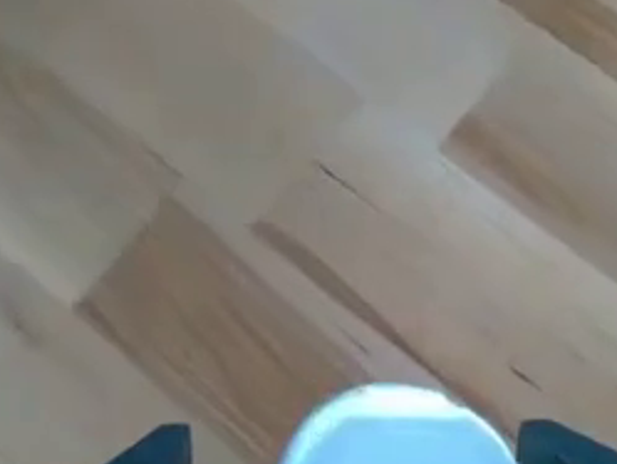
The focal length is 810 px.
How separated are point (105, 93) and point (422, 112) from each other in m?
0.084

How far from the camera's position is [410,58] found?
0.216 m

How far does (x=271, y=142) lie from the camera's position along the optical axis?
0.211 m

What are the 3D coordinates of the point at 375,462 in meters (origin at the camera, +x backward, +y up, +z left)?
(-0.090, -0.026, -0.008)

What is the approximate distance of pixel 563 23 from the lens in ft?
0.715

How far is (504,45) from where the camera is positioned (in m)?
0.216

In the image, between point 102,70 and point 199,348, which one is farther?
point 102,70

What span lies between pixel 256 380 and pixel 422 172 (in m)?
0.067

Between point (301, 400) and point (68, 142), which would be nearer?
point (301, 400)

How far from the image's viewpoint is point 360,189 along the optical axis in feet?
0.674

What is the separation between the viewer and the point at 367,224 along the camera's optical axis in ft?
0.665

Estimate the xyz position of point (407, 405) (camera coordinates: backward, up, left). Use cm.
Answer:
(-9.2, -2.0, -1.1)

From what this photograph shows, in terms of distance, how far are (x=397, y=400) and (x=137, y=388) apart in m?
0.113

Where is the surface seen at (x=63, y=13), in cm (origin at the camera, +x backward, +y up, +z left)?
(-22.5, 5.9, 6.7)

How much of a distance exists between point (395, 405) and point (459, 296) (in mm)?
108

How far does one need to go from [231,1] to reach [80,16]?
1.63 inches

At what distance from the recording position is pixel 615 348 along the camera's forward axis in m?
0.191

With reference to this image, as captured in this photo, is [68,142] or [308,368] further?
[68,142]

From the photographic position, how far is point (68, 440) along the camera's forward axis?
0.619ft

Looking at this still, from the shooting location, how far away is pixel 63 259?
20.3 centimetres

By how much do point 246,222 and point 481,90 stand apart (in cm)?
7.0
